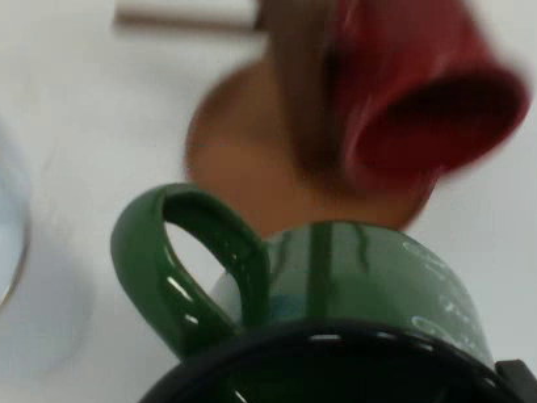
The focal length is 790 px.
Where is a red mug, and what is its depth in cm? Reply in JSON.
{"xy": [426, 101], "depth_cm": 42.4}
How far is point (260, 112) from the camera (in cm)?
46.7
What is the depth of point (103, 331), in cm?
45.3
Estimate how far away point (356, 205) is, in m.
0.451
